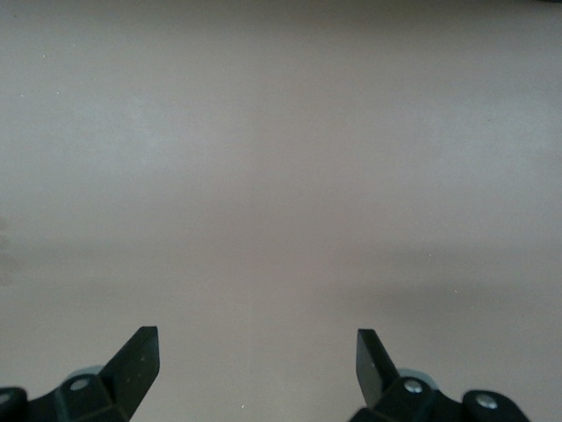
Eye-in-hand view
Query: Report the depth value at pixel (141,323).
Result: It's about 59.5 centimeters away.
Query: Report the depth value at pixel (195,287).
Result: It's about 58.7 centimeters away.
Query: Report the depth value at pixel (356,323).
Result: It's about 59.0 centimeters away.
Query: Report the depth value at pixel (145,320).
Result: It's about 59.4 centimeters away.
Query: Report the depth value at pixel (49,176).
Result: It's about 56.9 centimeters away.
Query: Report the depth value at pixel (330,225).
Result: It's about 57.2 centimeters away.
